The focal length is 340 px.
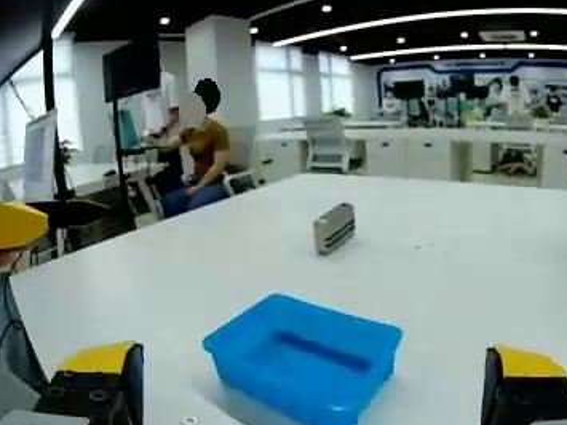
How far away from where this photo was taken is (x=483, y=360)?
0.286 m

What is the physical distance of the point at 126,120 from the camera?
6.059 ft

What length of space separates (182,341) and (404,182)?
2.659ft

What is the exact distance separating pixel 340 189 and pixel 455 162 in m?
1.865

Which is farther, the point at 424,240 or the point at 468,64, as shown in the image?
the point at 468,64

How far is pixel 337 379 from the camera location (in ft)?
0.990

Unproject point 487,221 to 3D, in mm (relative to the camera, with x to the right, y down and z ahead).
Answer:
(432, 25, 627)

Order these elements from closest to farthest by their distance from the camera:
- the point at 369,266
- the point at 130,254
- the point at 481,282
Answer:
the point at 481,282 → the point at 369,266 → the point at 130,254

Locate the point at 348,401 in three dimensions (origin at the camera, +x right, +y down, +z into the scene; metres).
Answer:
(0.046, 0.144, 0.225)

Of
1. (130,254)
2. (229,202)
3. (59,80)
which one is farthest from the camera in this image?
(59,80)

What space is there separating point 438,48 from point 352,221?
4796 mm

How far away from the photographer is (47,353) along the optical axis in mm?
338

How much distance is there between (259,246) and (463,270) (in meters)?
0.367

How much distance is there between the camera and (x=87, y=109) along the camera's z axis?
364.7cm

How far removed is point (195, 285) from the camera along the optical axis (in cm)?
51.5

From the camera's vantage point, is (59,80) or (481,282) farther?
(59,80)

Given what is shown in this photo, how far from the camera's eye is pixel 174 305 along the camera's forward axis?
18.01 inches

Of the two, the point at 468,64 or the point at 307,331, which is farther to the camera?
the point at 468,64

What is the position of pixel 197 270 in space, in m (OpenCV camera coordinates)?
(-0.147, 0.100, 0.560)

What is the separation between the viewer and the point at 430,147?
2.405 meters

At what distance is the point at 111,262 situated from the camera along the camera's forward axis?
1.990 feet

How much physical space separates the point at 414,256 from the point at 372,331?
25.2cm

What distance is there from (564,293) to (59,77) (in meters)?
4.691
